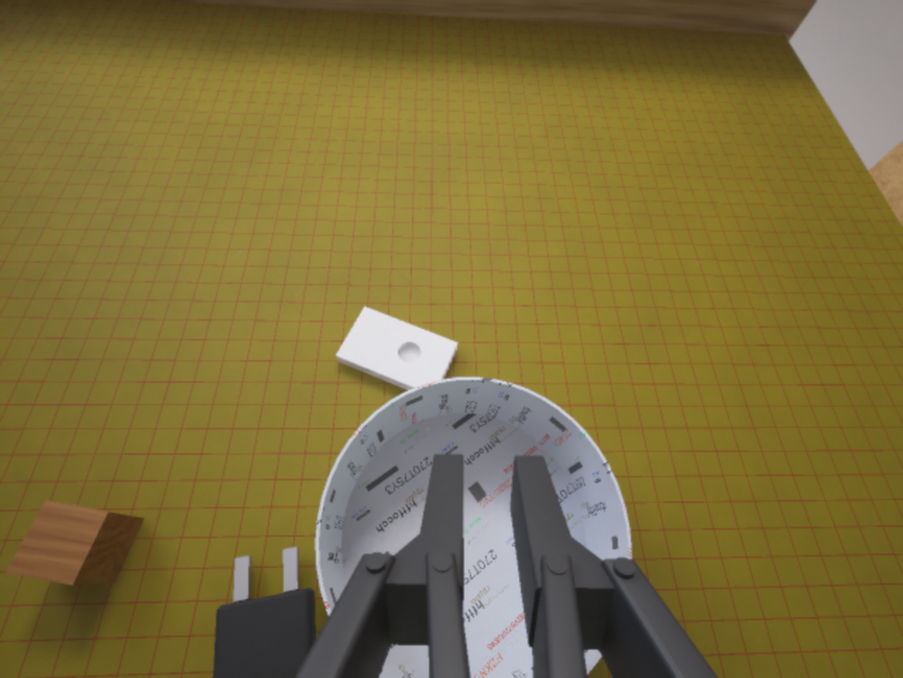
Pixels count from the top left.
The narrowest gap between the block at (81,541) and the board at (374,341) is 0.12 m.
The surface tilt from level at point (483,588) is 0 degrees.
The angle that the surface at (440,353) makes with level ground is 0 degrees.
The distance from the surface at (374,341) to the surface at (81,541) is 0.16 m.
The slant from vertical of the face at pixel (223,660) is 87 degrees.
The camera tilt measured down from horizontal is 63 degrees.
